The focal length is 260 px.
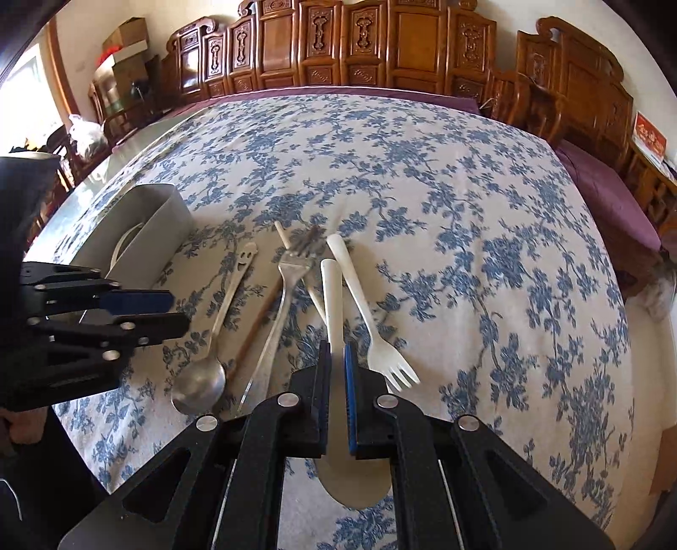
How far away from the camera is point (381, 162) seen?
30.7 centimetres

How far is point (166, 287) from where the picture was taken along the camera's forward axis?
0.729ft

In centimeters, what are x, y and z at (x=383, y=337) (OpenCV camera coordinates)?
(3.3, 3.7, 18.2)

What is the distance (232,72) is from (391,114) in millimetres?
1325

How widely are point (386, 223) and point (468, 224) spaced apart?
0.088 meters

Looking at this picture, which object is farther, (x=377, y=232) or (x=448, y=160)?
(x=448, y=160)

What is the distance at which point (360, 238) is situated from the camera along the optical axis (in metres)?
0.237

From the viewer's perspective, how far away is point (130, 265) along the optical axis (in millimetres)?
191

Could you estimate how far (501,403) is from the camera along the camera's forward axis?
5.67 inches

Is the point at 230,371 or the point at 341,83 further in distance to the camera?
the point at 341,83

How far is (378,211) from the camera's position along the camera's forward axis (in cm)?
25.7

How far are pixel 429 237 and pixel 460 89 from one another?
110.1cm

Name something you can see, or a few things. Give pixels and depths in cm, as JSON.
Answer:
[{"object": "white plastic fork", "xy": [363, 313], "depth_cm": 18.6}, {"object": "white plastic spoon", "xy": [331, 291], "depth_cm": 16.3}, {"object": "blue-floral tablecloth", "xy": [423, 190], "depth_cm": 27.4}, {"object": "brown chopstick", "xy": [253, 330], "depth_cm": 19.2}, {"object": "metal smiley-handled spoon", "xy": [199, 386], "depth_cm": 16.6}, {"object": "metal fork", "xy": [284, 307], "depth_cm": 20.1}]

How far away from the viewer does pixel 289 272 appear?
204 millimetres

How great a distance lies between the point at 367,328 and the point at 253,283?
104 millimetres

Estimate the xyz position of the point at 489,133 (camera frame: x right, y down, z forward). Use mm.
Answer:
(302, -302, 386)

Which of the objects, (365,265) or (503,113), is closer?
(365,265)

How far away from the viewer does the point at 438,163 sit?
12.14 inches
